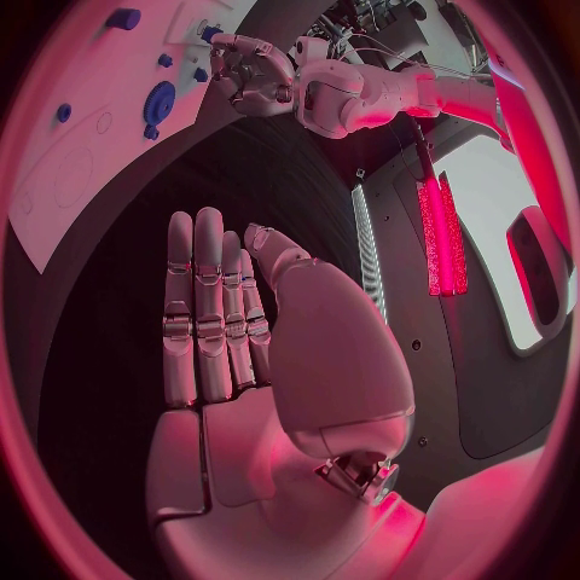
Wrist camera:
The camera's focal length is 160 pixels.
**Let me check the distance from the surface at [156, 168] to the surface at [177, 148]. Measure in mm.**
approximately 69 mm

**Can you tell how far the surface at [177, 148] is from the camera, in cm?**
approximately 28.3 cm

